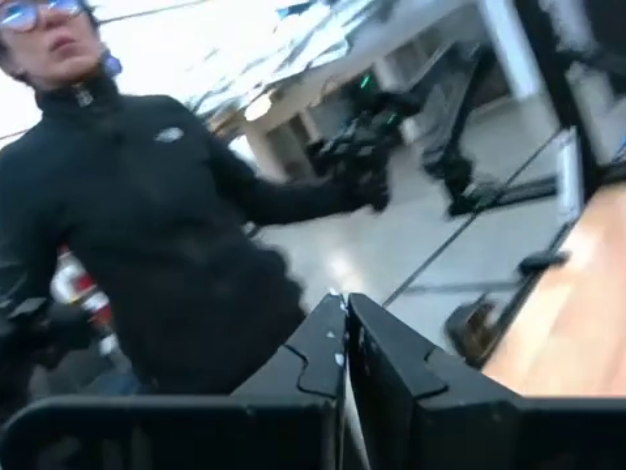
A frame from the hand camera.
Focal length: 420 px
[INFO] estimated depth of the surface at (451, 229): 3485 mm.
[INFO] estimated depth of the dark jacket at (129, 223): 576 mm.
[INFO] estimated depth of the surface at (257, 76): 4964 mm.
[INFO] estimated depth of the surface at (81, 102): 597 mm.
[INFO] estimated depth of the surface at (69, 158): 569 mm.
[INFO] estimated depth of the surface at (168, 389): 587 mm.
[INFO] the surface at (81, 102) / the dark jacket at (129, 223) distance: 195 mm.
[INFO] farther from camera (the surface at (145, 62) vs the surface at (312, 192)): The surface at (145, 62).
